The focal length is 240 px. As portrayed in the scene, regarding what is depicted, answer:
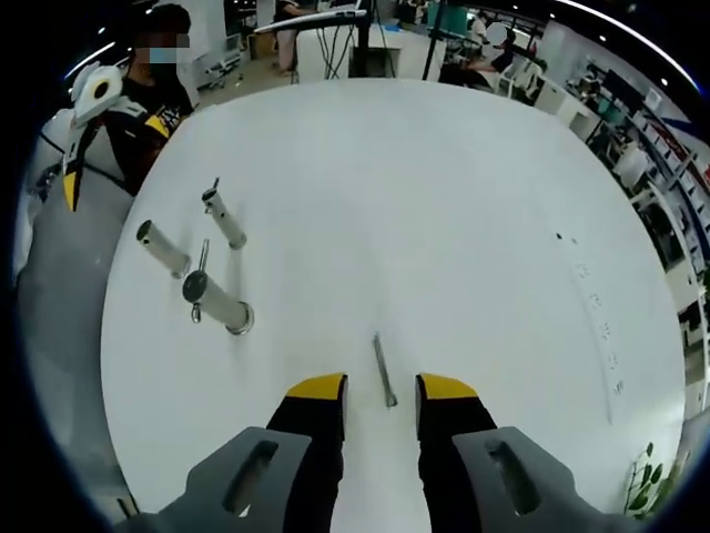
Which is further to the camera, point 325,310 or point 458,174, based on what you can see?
point 458,174

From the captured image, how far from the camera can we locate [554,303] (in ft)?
0.599

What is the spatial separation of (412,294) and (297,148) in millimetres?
225

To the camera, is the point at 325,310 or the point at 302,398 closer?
the point at 302,398

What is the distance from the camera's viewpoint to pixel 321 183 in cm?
22.7

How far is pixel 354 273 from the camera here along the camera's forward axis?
0.604ft

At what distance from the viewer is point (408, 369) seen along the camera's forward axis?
153 mm

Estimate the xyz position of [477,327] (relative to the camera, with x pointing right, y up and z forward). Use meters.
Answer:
(0.086, -0.044, 0.170)

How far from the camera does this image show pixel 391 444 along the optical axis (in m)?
0.128

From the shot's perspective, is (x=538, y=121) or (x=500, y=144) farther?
(x=538, y=121)

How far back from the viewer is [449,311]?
6.87 inches

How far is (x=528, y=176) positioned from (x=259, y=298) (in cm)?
38.1

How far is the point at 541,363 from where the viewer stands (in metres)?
0.155

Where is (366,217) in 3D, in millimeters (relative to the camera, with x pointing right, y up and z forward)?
(-2, 50, 210)

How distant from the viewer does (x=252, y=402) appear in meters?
0.133

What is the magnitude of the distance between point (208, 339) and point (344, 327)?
112mm

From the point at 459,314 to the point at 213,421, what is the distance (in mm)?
211

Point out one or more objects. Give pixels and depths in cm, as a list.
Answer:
- loose cotter pin (383, 372): 15.1 cm
